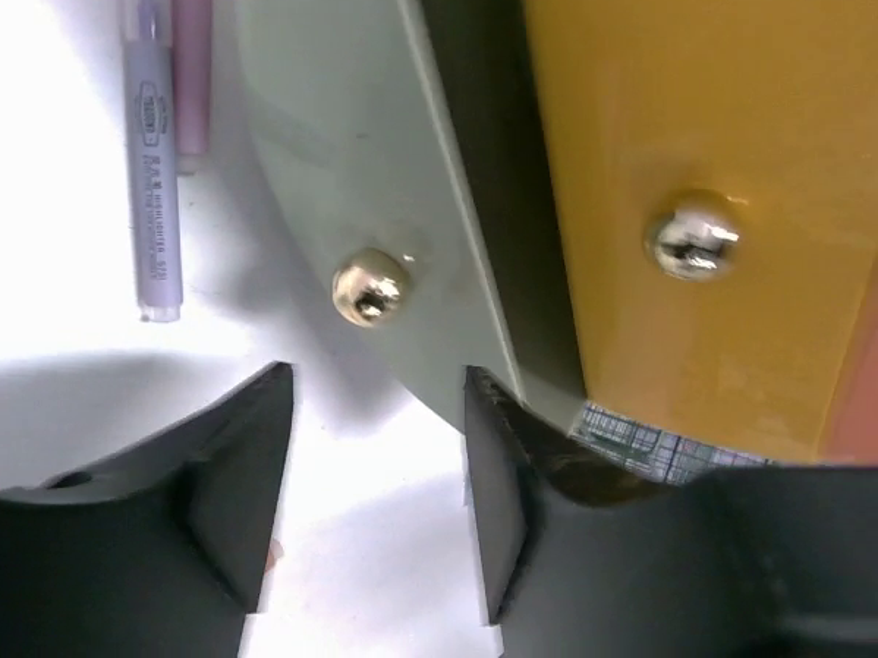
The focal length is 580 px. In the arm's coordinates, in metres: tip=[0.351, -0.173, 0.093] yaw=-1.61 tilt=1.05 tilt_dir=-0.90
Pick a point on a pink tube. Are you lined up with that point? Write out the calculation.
Pink tube: pixel (195, 24)
Where the gripper would land, going straight down: (194, 321)
Error right in the image: about 0.004 m
Error up in the image: about 0.092 m
Image right, in the arm's axes = (cos(yaw), sin(yaw)) = (cos(-1.61), sin(-1.61)) = (-0.039, -0.999)
Image up, in the arm's axes = (-sin(yaw), cos(yaw)) = (0.999, -0.039)
Move = error right * image right + error up * image up = 0.004 * (-0.039, -0.999) + 0.092 * (0.999, -0.039) = (0.092, -0.008) m
New position = tip + move = (0.351, -0.173) + (0.092, -0.008) = (0.443, -0.181) m
Length of the move = sqrt(0.092^2 + (-0.008)^2) = 0.092 m
Lined up (within 0.02 m)? 0.092 >= 0.02, so no
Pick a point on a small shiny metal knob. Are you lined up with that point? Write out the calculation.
Small shiny metal knob: pixel (371, 283)
Where the gripper would land, going straight down: (194, 321)
Error right in the image: about 0.018 m
Error up in the image: about 0.019 m
Image right, in the arm's axes = (cos(yaw), sin(yaw)) = (cos(-1.61), sin(-1.61)) = (-0.039, -0.999)
Image up, in the arm's axes = (-sin(yaw), cos(yaw)) = (0.999, -0.039)
Move = error right * image right + error up * image up = 0.018 * (-0.039, -0.999) + 0.019 * (0.999, -0.039) = (0.018, -0.019) m
New position = tip + move = (0.351, -0.173) + (0.018, -0.019) = (0.369, -0.192) m
Length of the move = sqrt(0.018^2 + (-0.019)^2) = 0.026 m
Lined up (within 0.02 m)? 0.026 >= 0.02, so no
